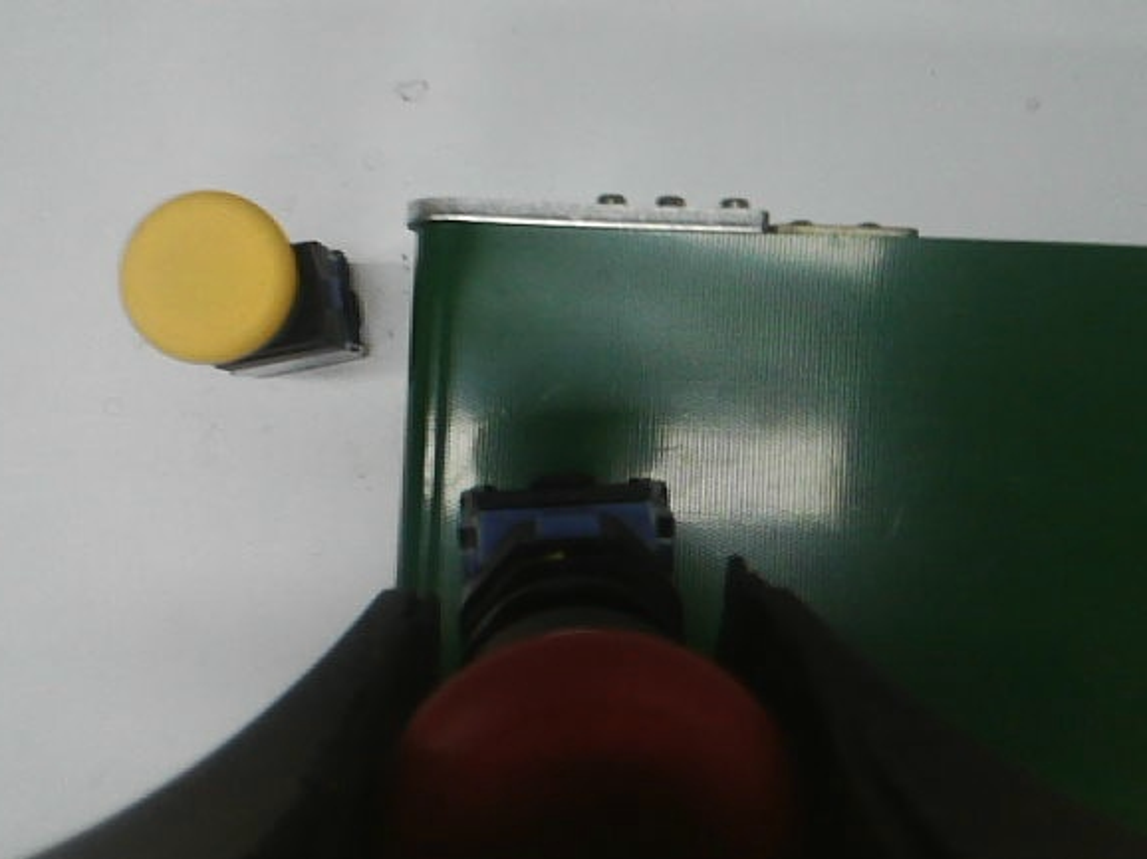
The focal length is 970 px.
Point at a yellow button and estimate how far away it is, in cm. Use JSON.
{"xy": [207, 268], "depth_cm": 21.4}
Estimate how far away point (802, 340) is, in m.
0.214
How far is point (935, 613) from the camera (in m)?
0.212
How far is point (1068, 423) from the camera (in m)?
0.213
